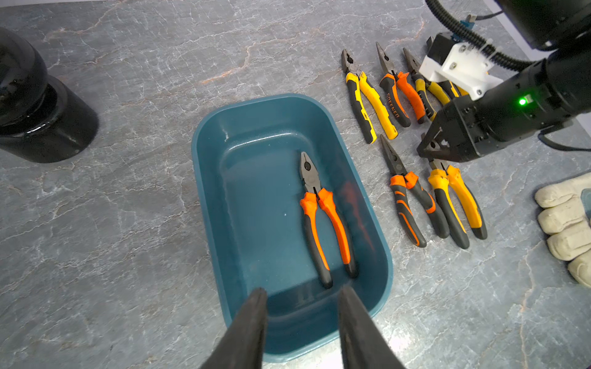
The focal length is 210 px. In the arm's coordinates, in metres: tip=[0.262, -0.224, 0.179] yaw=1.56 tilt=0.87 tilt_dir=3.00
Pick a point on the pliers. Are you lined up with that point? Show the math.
Pliers: pixel (317, 192)
Going straight down, the gripper lands at: (277, 284)
Error right in the picture ≈ 0.049 m
Error up in the picture ≈ 0.103 m
Picture right, in the arm's axes = (cos(yaw), sin(yaw)) = (cos(1.56), sin(1.56)) = (0.011, 1.000)
Picture up, in the arm's axes = (-sin(yaw), cos(yaw)) = (-1.000, 0.011)
Move = error right × picture right + error up × picture up = 0.049 × (0.011, 1.000) + 0.103 × (-1.000, 0.011) = (-0.102, 0.050) m
New position = tip + move = (0.262, -0.224) + (-0.102, 0.050) = (0.160, -0.174) m
Distance to move = √((-0.102)² + 0.050²) = 0.114 m
Lined up (within 0.02 m)? 0.114 ≥ 0.02, so no
